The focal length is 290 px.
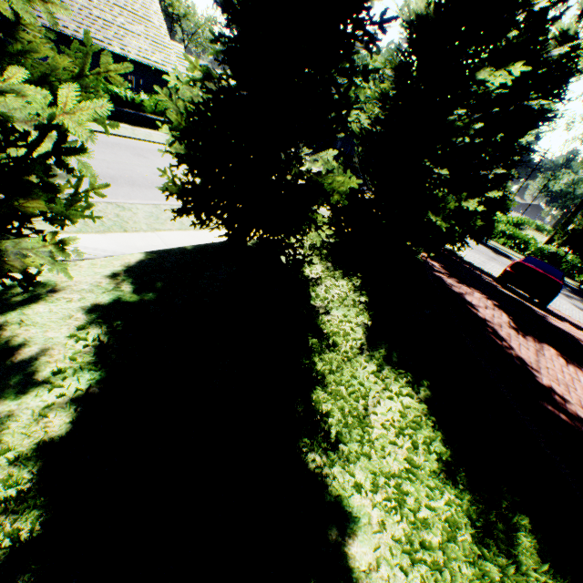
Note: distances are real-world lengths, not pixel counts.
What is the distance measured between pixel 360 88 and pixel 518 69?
20.1 feet

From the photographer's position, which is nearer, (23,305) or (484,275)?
(23,305)

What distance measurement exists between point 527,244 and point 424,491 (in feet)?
115

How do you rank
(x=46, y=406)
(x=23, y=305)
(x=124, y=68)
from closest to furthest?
(x=46, y=406)
(x=124, y=68)
(x=23, y=305)

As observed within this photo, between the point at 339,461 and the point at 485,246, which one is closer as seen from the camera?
the point at 339,461

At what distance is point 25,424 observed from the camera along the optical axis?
9.14 feet

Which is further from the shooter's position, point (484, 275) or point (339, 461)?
point (484, 275)

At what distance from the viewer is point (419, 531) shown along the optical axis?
2742mm

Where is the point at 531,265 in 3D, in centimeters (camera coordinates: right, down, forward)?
(930, -101, 1130)

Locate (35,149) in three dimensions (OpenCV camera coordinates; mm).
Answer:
(-2074, -1146, 2357)

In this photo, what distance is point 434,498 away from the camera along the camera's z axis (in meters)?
3.06

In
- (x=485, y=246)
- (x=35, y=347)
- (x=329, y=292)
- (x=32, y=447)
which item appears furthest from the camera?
(x=485, y=246)

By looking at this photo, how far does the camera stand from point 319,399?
151 inches

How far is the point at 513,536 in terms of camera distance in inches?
112

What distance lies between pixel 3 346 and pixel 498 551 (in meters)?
5.67

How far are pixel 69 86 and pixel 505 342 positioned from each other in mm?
8049

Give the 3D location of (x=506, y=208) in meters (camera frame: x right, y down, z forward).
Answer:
(11.92, -4.63, 16.20)

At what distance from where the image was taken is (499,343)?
20.4ft

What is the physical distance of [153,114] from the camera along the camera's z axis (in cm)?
1988

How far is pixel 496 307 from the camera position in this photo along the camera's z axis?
8.16 m

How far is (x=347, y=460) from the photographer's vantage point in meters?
3.25

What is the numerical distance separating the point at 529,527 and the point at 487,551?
595 mm

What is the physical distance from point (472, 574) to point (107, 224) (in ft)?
31.2
